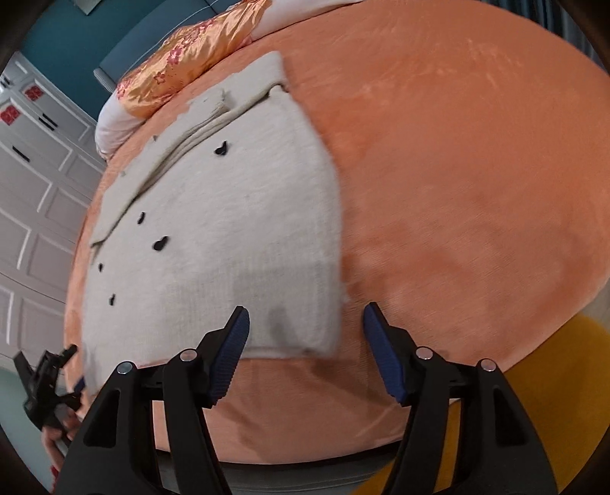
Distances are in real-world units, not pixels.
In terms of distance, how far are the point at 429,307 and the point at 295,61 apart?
403mm

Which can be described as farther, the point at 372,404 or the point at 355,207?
the point at 355,207

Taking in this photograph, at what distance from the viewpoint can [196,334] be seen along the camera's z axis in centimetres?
15.5

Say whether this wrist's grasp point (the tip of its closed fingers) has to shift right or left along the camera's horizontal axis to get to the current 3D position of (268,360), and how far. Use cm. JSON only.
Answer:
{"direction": "left", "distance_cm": 2.3}

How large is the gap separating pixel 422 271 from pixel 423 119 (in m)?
0.12

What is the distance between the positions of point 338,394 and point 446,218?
0.11m

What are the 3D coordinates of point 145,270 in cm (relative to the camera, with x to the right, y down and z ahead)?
(-17.7, 2.3, 21.8)

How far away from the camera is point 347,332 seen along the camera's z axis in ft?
0.39

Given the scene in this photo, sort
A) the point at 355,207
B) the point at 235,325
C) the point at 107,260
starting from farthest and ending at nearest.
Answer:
the point at 107,260
the point at 355,207
the point at 235,325

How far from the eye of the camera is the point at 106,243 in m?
0.33

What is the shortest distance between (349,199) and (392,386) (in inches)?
4.47

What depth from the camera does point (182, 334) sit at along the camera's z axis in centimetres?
16.2

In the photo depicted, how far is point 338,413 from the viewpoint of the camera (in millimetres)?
102

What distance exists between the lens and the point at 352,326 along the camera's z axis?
11.9 centimetres

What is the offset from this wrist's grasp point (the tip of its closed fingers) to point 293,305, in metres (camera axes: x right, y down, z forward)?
(-0.008, -0.004, 0.004)

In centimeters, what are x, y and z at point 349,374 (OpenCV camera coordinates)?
(2.3, 6.5, 10.9)

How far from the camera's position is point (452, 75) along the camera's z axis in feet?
0.52

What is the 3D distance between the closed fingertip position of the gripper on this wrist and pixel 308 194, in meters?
0.08

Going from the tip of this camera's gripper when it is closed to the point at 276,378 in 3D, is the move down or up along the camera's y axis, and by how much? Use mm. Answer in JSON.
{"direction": "down", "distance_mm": 40}

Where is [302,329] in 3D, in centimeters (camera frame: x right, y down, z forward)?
(-0.2, 4.5, 12.6)

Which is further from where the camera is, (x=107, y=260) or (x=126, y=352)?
(x=107, y=260)

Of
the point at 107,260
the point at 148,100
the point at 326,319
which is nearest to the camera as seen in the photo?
the point at 326,319

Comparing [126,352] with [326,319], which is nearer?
[326,319]

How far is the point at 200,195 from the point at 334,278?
0.537ft

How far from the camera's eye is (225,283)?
0.525 feet

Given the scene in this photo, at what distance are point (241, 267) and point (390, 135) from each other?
0.485ft

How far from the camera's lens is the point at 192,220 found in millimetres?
204
